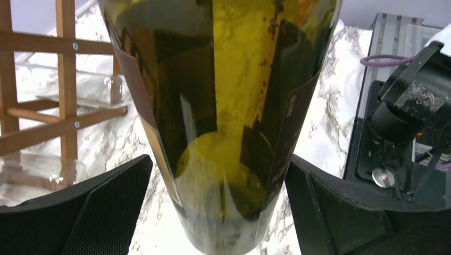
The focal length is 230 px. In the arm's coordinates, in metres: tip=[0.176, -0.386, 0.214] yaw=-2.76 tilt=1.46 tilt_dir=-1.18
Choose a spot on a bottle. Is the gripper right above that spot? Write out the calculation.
Bottle: pixel (221, 58)
Spot straight below the gripper: (231, 224)
Error right in the picture ≈ 0.012 m (measured parallel to the ground, though from here the point appears left of the landing spot)
Error up in the picture ≈ -0.021 m (measured parallel to the ground, though from here the point appears above the landing spot)
Picture right, in the arm's axes = (cos(yaw), sin(yaw)) = (cos(-2.76), sin(-2.76)) = (-0.928, -0.372)
Picture up, in the arm's axes = (-sin(yaw), cos(yaw)) = (0.372, -0.928)
Move = error right * picture right + error up * picture up = 0.012 * (-0.928, -0.372) + (-0.021) * (0.372, -0.928) = (-0.019, 0.015) m
Target = tip + move = (0.176, -0.386) + (-0.019, 0.015) = (0.157, -0.371) m
Length of the move = sqrt((-0.019)^2 + 0.015^2) = 0.024 m
Lined up (within 0.02 m)? 0.024 >= 0.02, so no
